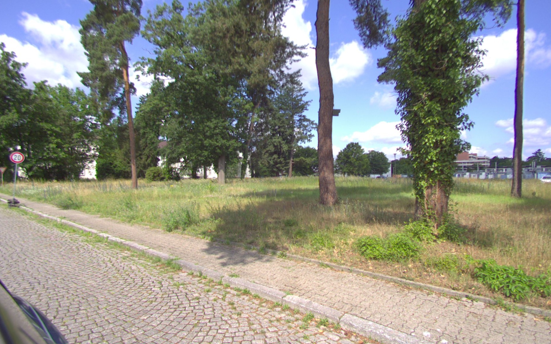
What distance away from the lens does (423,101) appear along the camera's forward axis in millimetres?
5301

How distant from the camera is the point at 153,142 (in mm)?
71188

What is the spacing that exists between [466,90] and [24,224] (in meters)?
12.6

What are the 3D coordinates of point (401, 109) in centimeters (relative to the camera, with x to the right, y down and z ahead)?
(249, -121, 588)

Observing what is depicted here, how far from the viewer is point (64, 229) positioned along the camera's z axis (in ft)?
29.9

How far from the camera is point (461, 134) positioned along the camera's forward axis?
5.02 m

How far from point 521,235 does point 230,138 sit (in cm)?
3900

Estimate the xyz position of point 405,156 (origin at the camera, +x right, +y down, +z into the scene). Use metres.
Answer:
(2.62, -0.31, 6.01)

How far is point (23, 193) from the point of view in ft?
73.6

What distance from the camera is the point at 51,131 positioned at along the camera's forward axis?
41.3 metres

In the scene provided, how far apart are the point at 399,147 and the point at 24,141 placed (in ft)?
167

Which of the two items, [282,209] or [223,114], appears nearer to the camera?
[282,209]

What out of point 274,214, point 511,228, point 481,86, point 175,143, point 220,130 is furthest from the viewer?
point 175,143

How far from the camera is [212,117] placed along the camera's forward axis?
40.7 meters

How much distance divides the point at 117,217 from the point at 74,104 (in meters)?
58.2

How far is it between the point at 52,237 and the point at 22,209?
10.3 metres

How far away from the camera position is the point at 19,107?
40.4m

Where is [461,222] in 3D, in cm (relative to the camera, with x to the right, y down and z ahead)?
(335, 88, 536)

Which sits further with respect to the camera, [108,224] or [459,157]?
[108,224]

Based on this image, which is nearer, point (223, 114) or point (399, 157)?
point (399, 157)

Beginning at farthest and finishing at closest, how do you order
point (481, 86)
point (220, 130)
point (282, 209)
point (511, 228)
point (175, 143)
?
point (175, 143)
point (220, 130)
point (282, 209)
point (511, 228)
point (481, 86)

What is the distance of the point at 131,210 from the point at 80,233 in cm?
251

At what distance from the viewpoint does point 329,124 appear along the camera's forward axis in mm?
11834
